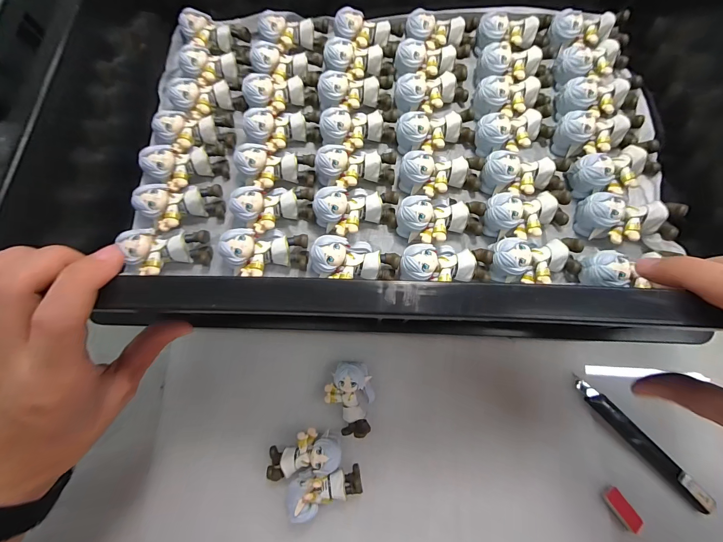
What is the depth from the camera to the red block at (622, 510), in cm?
26.0
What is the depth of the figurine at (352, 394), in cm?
27.9
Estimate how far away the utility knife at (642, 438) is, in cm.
27.1
